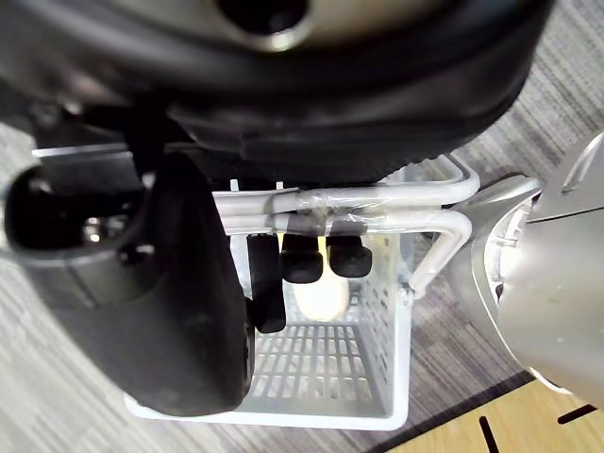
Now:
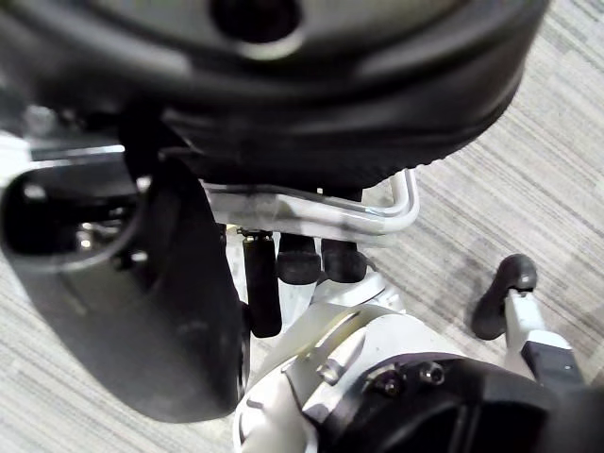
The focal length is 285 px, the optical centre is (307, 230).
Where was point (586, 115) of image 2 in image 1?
out of view
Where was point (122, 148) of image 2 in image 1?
moved
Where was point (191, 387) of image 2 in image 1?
on the gripper
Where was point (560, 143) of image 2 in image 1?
out of view
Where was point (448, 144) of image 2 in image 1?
on the gripper
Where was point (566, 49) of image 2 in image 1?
out of view
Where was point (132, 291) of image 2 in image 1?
on the gripper
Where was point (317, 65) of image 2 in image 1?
on the gripper
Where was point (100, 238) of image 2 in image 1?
on the gripper
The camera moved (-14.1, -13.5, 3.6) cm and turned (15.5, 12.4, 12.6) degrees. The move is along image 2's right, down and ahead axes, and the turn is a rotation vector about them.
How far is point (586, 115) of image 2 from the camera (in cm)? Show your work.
Match in image 1: out of view, so can't triangulate
Estimated depth ≈ 56.9 cm
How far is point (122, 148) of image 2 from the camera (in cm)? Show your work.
Match in image 1: it moved, so can't triangulate
Estimated depth ≈ 4.4 cm
